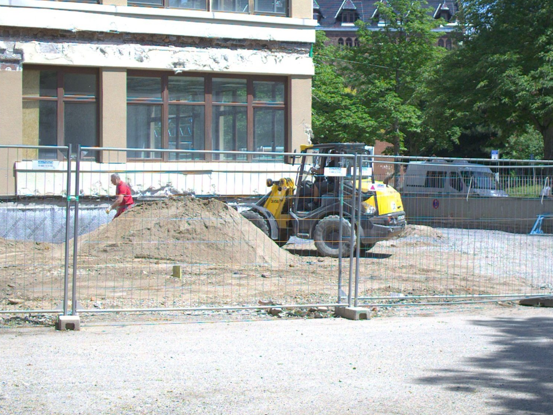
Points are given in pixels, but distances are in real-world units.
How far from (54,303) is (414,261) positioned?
11.9 m

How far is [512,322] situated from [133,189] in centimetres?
1472

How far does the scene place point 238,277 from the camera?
68.8 ft

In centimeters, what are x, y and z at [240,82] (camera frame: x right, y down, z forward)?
(-104, -363, 3705)

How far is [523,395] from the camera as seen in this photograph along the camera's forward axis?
978cm

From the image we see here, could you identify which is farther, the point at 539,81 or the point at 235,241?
the point at 539,81

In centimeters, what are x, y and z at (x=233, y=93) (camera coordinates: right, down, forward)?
(-142, -381, 4259)

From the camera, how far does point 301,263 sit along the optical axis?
82.2ft

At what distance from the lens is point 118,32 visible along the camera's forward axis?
34.3m

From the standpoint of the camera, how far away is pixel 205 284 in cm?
1963

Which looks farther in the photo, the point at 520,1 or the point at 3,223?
the point at 520,1

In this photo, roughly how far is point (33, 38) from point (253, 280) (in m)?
15.0

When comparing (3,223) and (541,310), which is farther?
(3,223)

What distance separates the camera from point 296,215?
28.1m

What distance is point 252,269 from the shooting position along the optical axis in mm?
22996

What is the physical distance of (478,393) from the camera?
980 centimetres

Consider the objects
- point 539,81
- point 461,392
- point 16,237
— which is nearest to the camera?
point 461,392

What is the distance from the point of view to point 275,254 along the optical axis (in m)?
25.0

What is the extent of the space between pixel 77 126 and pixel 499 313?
77.5 feet

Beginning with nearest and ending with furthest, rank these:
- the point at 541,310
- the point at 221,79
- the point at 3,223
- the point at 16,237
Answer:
1. the point at 541,310
2. the point at 16,237
3. the point at 3,223
4. the point at 221,79

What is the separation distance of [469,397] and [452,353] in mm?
2676

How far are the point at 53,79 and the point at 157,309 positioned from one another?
1891 centimetres

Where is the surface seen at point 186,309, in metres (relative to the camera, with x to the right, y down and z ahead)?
(-1.15, 1.29, 16.22)
